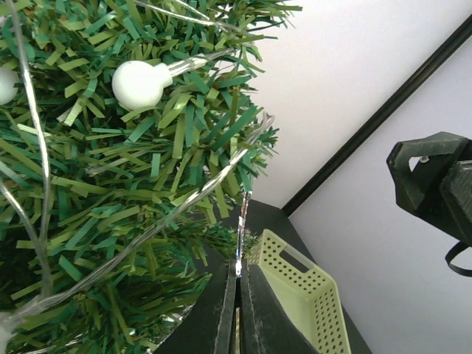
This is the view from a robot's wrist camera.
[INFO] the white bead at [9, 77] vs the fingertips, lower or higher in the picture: higher
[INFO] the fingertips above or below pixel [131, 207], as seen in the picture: below
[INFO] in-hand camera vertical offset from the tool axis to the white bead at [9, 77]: 6.1 cm up
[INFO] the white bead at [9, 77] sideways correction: 7.4 cm to the left
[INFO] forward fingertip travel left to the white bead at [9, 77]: 2.3 cm
